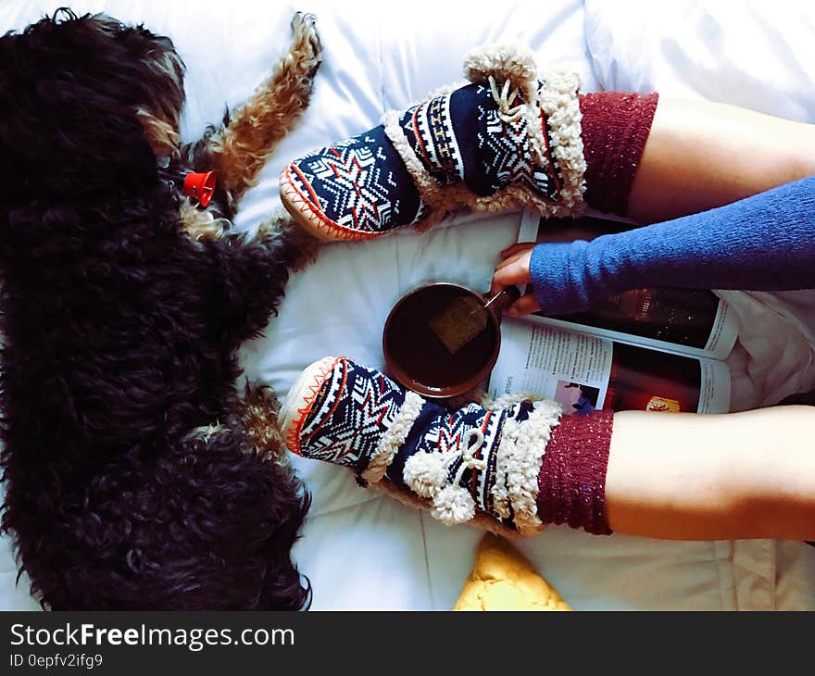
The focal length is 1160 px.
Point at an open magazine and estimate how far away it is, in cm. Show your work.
Location: (621, 349)
Edges: (501, 345), (729, 353)
Apparent span = √((729 − 501)² + (353 − 345)²) = 228 px
Actual span ≈ 23.4 cm
Depth = focal length × actual span ÷ apparent span = 1160 × 23.4 ÷ 228 = 119.1 cm
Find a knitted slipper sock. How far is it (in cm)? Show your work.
Location: (455, 448)
Edges: (282, 406), (602, 487)
Apparent span = √((602 − 282)² + (487 − 406)²) = 330 px
Actual span ≈ 32.6 cm
Depth = focal length × actual span ÷ apparent span = 1160 × 32.6 ÷ 330 = 114.6 cm
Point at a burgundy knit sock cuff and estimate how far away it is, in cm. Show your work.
Location: (576, 473)
Edges: (570, 525), (584, 416)
Apparent span = √((584 − 570)² + (525 − 416)²) = 110 px
Actual span ≈ 10.5 cm
Depth = focal length × actual span ÷ apparent span = 1160 × 10.5 ÷ 110 = 110.7 cm
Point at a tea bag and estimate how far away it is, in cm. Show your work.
Location: (459, 322)
Edges: (440, 340), (482, 302)
Apparent span = √((482 − 440)² + (340 − 302)²) = 57 px
Actual span ≈ 5.9 cm
Depth = focal length × actual span ÷ apparent span = 1160 × 5.9 ÷ 57 = 120.1 cm
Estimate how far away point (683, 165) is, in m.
1.109
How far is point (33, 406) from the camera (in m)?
1.089
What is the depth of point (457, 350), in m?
1.199
